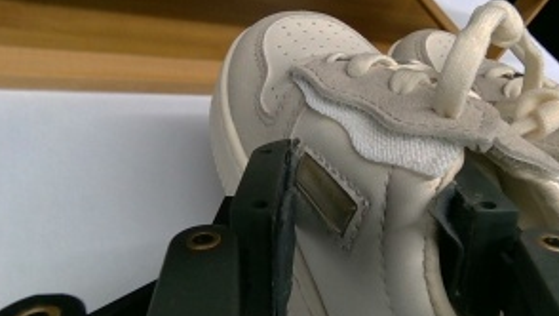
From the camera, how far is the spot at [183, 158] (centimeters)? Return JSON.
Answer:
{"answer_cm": 20.9}
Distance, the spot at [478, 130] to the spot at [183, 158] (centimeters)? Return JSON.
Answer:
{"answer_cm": 15.4}
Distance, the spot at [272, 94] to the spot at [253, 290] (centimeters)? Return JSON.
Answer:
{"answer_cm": 6.3}
